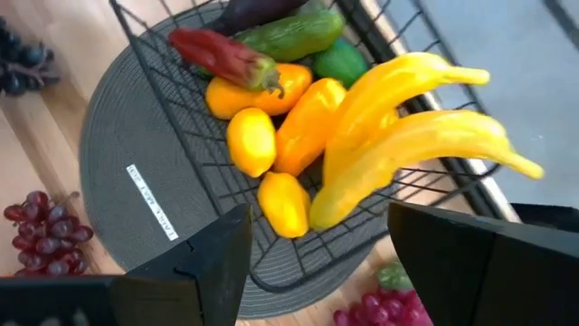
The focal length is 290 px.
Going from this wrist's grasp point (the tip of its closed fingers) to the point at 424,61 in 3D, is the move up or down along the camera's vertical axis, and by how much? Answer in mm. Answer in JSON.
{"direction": "up", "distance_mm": 97}

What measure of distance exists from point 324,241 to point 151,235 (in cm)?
19.7

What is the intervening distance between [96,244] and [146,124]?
5.74 inches

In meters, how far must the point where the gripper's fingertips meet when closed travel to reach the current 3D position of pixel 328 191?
0.152

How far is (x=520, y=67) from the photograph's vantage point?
1320mm

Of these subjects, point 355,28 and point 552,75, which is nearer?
point 355,28

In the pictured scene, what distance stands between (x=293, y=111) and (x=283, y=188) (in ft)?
0.260

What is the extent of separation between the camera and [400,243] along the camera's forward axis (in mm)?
95

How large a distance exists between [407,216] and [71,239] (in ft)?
1.128

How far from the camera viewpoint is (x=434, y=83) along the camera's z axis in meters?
0.226

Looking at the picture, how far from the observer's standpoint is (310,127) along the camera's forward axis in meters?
0.293

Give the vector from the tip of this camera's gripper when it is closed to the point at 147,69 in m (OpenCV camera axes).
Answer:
(-0.124, -0.091, 0.115)

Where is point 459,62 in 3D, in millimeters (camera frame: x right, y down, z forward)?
(734, -455, 1302)

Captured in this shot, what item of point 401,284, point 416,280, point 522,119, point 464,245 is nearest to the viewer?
point 464,245

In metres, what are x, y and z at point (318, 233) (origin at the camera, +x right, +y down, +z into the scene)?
(0.028, 0.080, 0.341)

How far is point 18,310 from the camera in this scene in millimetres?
34

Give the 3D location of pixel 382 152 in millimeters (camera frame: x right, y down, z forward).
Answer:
(68, -9, 228)

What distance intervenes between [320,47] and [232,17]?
0.094 m

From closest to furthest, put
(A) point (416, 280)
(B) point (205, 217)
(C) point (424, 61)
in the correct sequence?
(A) point (416, 280) → (C) point (424, 61) → (B) point (205, 217)

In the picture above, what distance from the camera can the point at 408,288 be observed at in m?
0.300

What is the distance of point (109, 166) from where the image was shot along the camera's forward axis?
0.334 metres

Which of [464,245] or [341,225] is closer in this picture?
[464,245]

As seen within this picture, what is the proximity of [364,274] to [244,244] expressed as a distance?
289 mm

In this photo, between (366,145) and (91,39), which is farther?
(91,39)

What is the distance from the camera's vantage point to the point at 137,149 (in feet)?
1.108

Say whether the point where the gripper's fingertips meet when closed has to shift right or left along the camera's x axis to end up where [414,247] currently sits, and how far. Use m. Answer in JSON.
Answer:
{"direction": "right", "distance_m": 0.025}

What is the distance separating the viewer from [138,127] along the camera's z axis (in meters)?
0.340
